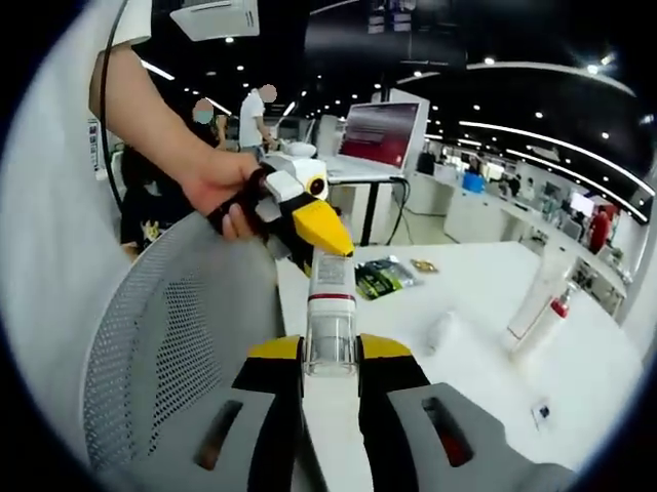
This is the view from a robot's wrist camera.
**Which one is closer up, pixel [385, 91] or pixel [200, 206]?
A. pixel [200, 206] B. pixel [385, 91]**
A

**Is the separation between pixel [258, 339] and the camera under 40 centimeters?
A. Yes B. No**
A

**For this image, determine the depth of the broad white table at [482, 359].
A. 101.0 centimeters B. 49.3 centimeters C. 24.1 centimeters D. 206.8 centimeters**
C

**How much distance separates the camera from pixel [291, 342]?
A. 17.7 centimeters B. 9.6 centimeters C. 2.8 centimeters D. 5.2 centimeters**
B

